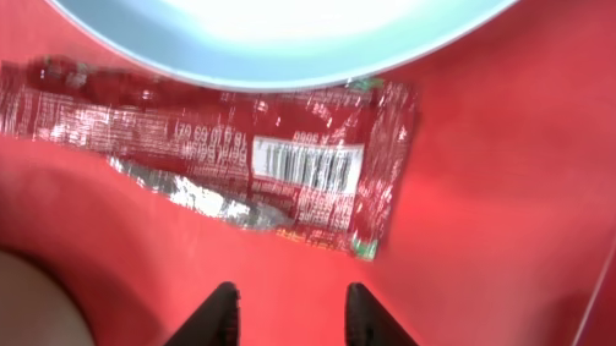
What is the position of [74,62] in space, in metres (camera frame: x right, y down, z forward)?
(-0.081, -0.038, 0.132)

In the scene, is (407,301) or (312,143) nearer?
(312,143)

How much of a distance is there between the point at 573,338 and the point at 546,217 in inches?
1.68

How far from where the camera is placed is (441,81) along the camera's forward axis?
0.375 feet

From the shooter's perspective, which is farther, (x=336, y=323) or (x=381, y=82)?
(x=336, y=323)

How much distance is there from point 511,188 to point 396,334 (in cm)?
7.2

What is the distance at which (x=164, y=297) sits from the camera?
0.532 feet

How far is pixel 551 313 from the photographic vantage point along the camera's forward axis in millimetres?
130

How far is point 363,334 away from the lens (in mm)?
78

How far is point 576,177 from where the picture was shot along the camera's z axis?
0.377 feet

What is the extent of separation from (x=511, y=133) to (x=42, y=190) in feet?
0.569

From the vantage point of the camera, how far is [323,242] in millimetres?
130

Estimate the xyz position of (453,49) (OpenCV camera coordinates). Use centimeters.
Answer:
(4.0, -3.5, 11.1)

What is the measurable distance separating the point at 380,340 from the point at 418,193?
2.63 inches

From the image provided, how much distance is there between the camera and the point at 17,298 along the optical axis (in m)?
0.144

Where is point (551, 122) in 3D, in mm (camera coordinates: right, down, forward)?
(67, -14, 112)

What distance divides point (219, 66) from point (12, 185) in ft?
0.387

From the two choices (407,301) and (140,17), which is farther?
(407,301)

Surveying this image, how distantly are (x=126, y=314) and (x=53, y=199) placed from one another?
0.189 feet

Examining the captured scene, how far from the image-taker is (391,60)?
0.094 m

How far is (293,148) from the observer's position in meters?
0.117
